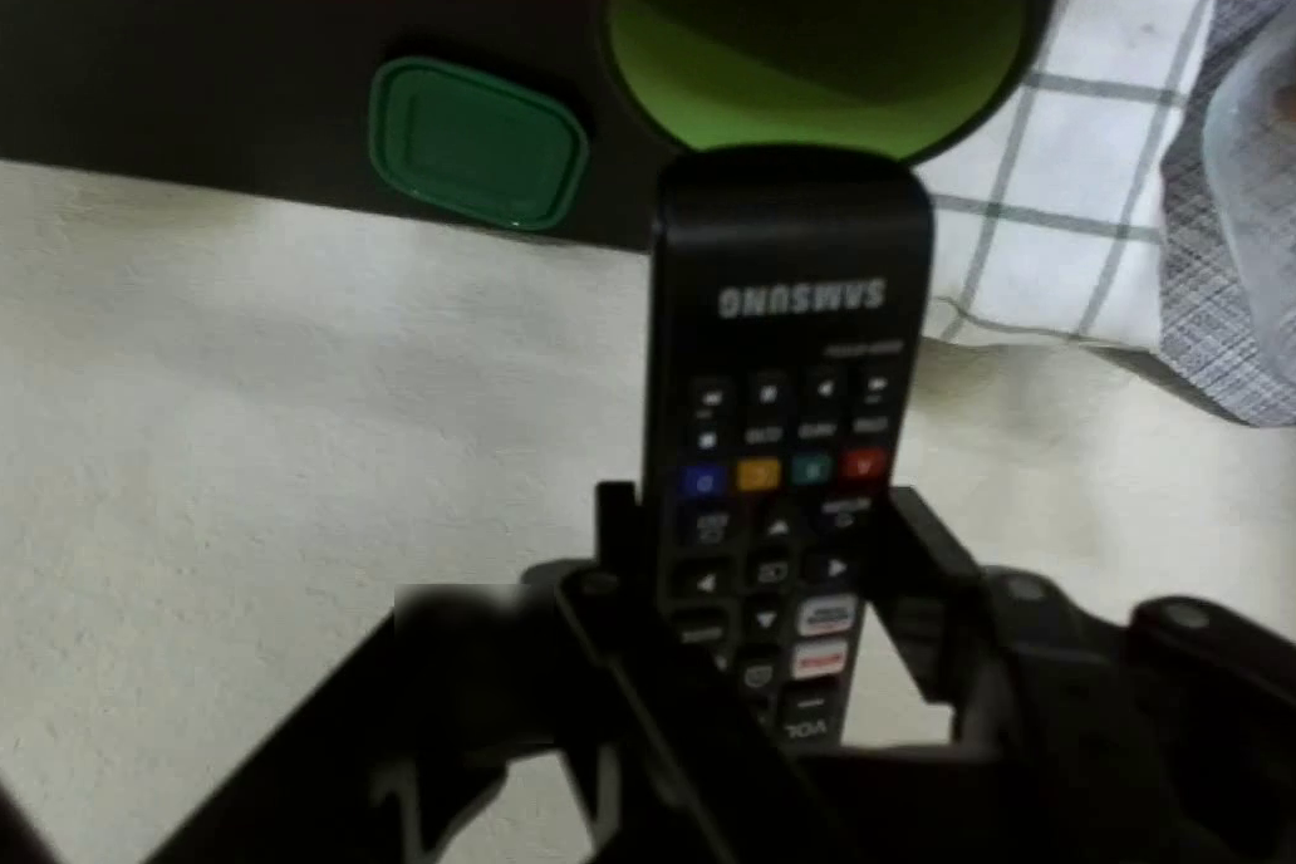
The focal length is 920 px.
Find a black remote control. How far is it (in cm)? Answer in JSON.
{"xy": [791, 224], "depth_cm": 13.4}
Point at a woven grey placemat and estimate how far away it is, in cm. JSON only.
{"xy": [1209, 345], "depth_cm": 38.8}
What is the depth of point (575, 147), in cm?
38.2
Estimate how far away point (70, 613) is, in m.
0.396
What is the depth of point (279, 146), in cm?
42.9
